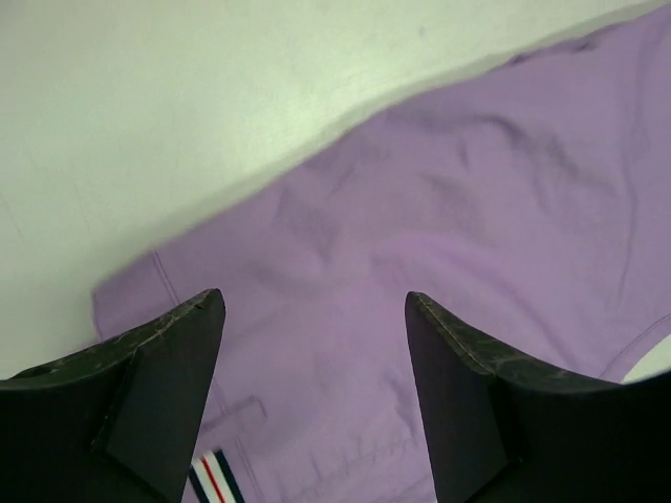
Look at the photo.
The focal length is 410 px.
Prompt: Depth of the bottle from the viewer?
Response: No bottle in view, so I can't say.

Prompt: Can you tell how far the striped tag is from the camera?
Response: 9.2 in

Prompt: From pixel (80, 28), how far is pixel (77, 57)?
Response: 0.5 in

